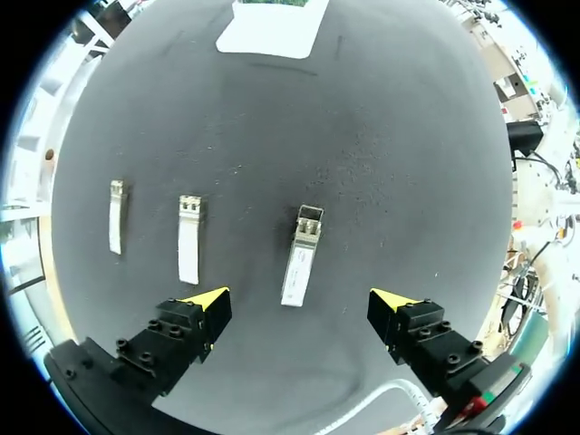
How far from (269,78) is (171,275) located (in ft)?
0.522

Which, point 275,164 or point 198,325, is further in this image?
point 275,164

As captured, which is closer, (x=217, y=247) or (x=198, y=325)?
(x=198, y=325)

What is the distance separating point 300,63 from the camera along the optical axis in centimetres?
11.0

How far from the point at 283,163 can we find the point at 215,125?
5.5 cm

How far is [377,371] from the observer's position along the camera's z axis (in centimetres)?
13.6

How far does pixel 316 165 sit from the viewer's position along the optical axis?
117mm

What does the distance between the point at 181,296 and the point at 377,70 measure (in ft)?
0.796

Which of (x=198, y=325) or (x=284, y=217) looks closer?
(x=198, y=325)

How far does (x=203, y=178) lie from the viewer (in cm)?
11.0

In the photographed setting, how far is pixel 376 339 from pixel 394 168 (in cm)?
14.1

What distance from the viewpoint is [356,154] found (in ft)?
0.393

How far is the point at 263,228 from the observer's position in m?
0.116

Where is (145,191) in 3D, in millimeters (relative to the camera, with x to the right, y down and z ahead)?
(-111, -22, 104)

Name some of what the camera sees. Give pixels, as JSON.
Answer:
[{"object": "white stand", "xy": [271, 27]}]

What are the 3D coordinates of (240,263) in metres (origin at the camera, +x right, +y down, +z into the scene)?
(-0.037, 0.027, 0.116)

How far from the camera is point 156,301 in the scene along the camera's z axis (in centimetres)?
10.9

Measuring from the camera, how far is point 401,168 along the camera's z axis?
124 millimetres
